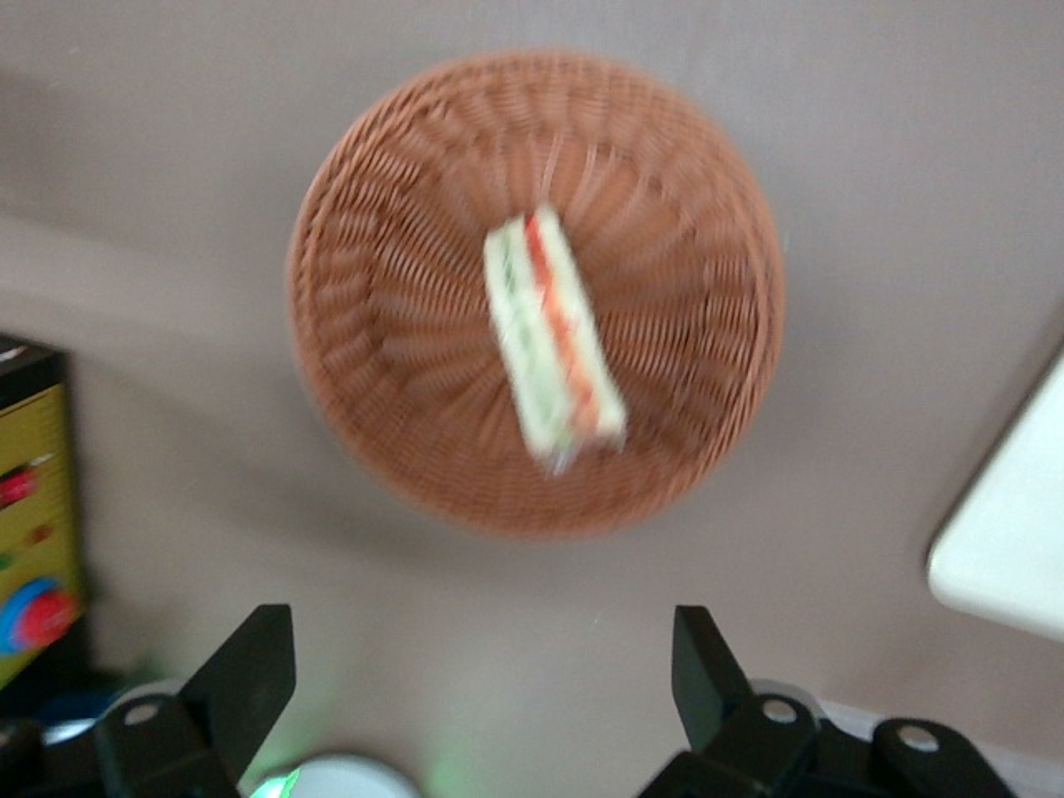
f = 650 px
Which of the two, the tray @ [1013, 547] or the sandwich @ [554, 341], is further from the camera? The tray
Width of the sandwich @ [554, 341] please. 2.0 inches
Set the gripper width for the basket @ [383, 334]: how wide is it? 11.4 inches
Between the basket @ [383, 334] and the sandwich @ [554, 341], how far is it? 6.0 inches
